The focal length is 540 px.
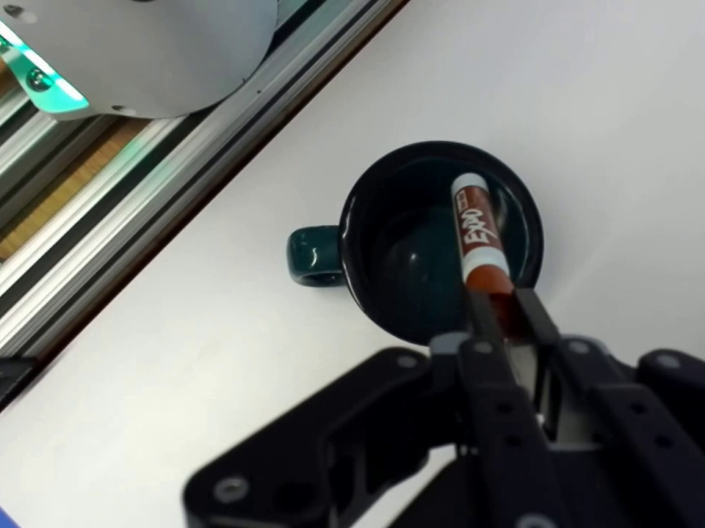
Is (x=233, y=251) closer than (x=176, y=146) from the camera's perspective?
No

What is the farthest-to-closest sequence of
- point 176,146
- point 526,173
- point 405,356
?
point 526,173, point 176,146, point 405,356

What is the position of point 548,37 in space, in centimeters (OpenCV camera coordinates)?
(14.0, -16.3, 37.6)

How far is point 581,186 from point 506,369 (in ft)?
0.924

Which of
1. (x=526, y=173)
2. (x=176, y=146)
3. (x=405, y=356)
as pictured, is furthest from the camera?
(x=526, y=173)

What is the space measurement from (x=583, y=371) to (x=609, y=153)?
296 millimetres

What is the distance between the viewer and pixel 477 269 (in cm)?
18.2

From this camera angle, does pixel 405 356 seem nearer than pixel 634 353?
Yes

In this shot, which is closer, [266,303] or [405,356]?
[405,356]

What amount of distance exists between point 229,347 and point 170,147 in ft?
0.423

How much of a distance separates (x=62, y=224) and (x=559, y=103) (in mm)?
328

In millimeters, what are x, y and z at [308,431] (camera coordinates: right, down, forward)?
(-8, 30, 98)

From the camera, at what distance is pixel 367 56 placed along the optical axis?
0.380 metres

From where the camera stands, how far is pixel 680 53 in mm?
368

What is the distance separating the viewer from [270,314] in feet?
1.163

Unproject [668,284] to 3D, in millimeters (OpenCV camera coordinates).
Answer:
(211, 14, 343)

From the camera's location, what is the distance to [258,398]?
0.346 meters

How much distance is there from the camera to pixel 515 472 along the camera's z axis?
78 mm

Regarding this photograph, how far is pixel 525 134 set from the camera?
36.5cm

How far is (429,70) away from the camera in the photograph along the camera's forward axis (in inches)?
14.80

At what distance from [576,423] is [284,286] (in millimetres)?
267

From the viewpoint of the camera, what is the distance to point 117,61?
28.9 cm

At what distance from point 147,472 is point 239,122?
22.4cm
